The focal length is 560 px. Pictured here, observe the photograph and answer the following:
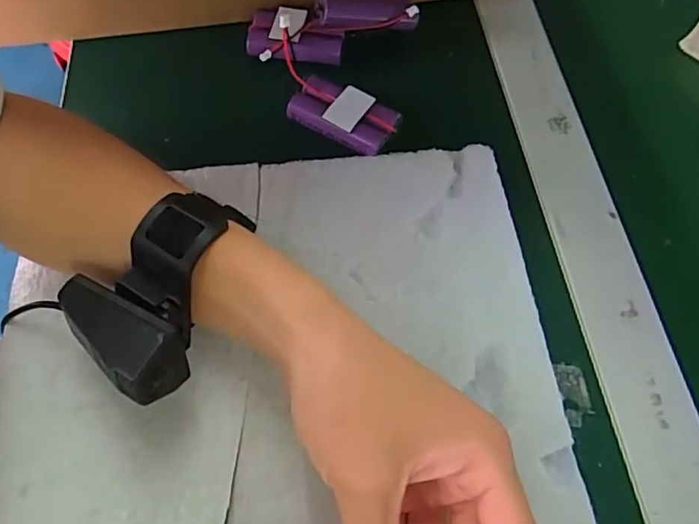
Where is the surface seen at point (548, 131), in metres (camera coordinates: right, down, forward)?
(0.125, -0.084, 0.357)

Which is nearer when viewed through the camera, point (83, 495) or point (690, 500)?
point (83, 495)

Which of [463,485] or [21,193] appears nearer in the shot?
[463,485]

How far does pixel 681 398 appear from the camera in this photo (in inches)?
11.48

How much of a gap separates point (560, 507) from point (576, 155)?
19.9cm

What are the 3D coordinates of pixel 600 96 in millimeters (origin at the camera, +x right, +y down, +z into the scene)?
(208, -140, 473)

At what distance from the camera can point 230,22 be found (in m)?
0.39

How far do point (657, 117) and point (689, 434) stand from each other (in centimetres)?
25.2

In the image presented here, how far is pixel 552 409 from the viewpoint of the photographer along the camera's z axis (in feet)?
0.92

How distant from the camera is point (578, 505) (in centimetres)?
26.5

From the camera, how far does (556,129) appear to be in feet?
1.17

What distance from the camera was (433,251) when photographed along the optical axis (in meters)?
0.31

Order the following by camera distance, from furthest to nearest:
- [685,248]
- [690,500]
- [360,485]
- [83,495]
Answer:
[685,248] > [690,500] > [83,495] > [360,485]

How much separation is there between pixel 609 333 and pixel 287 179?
19.4 centimetres

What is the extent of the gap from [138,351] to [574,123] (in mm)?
293

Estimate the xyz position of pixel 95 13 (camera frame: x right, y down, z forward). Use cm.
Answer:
(-17.5, -17.1, 35.6)

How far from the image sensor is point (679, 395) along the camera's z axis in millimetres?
292

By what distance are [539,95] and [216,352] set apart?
0.26 meters

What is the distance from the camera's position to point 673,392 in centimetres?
29.3

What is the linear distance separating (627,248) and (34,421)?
32.1cm

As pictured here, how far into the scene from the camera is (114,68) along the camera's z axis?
1.324 feet

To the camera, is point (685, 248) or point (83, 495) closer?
point (83, 495)

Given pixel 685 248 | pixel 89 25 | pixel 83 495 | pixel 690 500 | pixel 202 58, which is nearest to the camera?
pixel 83 495
